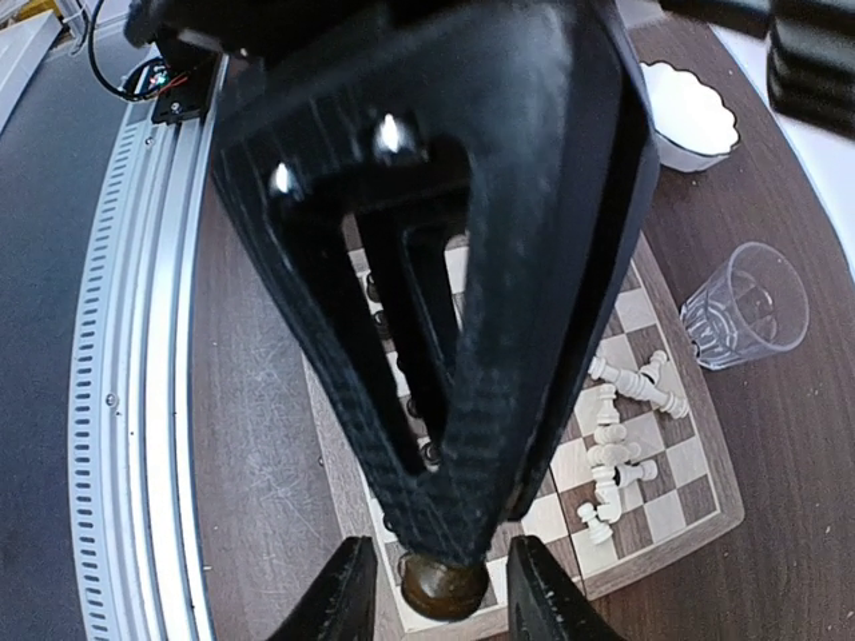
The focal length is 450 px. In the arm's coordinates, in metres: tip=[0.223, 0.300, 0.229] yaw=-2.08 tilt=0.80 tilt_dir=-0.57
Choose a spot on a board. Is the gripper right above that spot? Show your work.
Board: at (675, 513)
Going straight down, the gripper lands at: (441, 559)
Error right in the image ≈ 0.179 m
Error up in the image ≈ -0.015 m, after correcting for the viewing angle (in raw pixels, the point is above the landing spot)
Image right, in the arm's axes = (cos(yaw), sin(yaw)) = (cos(-2.08), sin(-2.08)) = (-0.487, -0.873)
Image up, in the arm's axes = (-sin(yaw), cos(yaw)) = (0.873, -0.487)
Move = error right × image right + error up × image up = 0.179 × (-0.487, -0.873) + (-0.015) × (0.873, -0.487) = (-0.100, -0.149) m
New position = tip + move = (0.223, 0.300) + (-0.100, -0.149) = (0.123, 0.151) m
Distance to move = √((-0.100)² + (-0.149)²) = 0.179 m
Lined up (within 0.02 m)? 0.179 ≥ 0.02, so no
